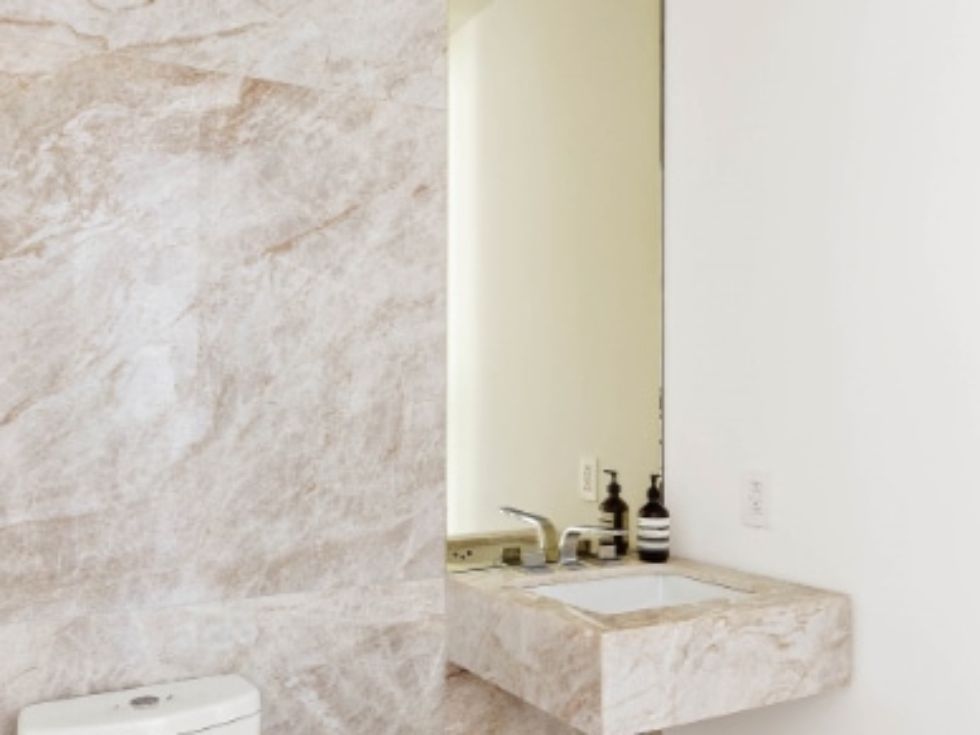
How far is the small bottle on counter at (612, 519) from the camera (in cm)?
226.4
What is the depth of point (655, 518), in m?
2.21
